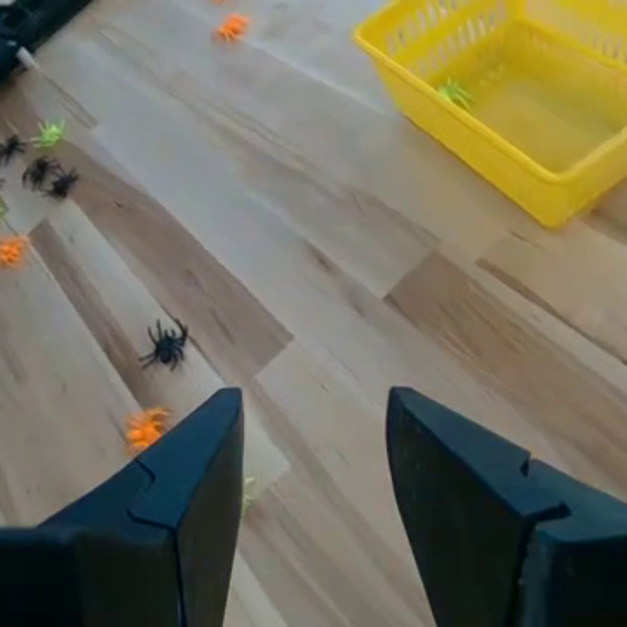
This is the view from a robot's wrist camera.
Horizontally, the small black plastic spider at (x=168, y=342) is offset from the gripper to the left.
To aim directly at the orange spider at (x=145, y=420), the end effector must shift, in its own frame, down.
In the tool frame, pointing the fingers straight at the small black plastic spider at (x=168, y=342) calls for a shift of 71 millimetres to the left and 74 millimetres down.
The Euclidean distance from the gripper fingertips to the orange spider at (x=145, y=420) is 216 millimetres.
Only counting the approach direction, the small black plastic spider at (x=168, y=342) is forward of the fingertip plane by 204 millimetres.
